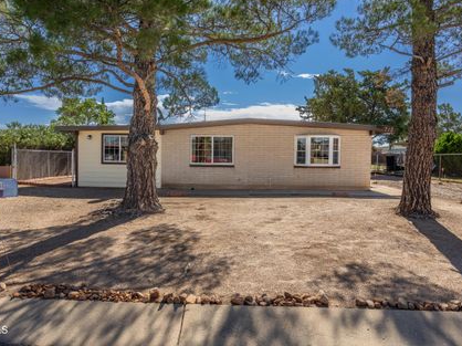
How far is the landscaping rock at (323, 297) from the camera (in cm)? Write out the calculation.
Edge pixels: (322, 290), (322, 307)
Actual size ≈ 16.2 cm
Apparent size = 307 - 290 = 17 px
Focal length ≈ 340 px
Depth = focal length · actual size / apparent size = 340 · 16.2 / 17 = 324.0 cm
